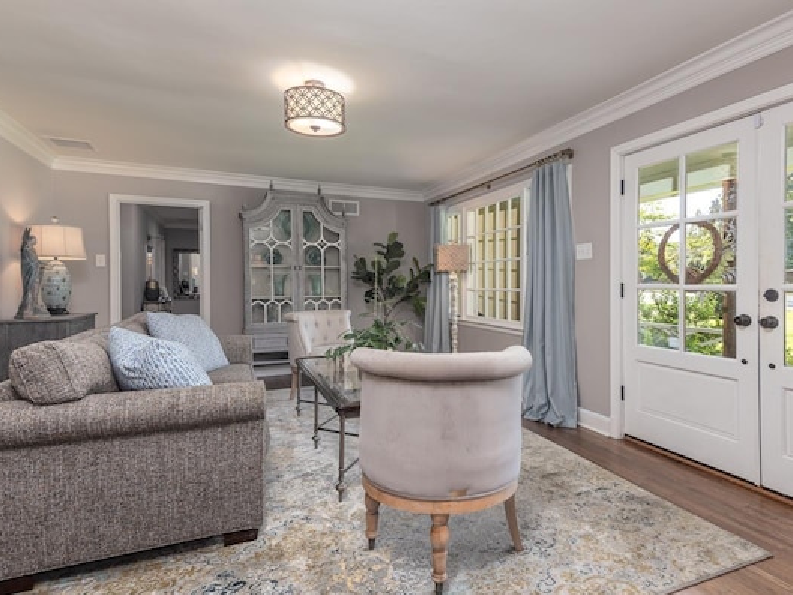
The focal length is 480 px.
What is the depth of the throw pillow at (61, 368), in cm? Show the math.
Opposite edges: (6, 379), (109, 361)
Physical size ≈ 35.6 cm
Size in the image = √((109 − 6)² + (379 − 361)²) = 105 px
Depth = focal length × physical size ÷ size in the image = 480 × 35.6 ÷ 105 = 162.7 cm
